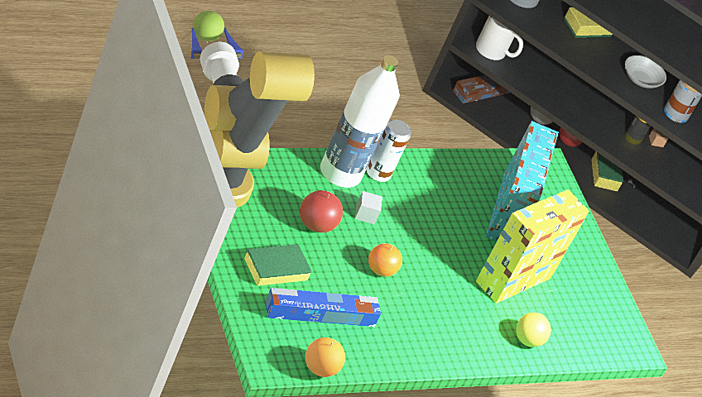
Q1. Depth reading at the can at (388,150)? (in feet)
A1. 14.1 feet

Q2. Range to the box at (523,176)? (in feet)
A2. 14.0 feet

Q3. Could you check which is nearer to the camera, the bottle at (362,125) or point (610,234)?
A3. the bottle at (362,125)

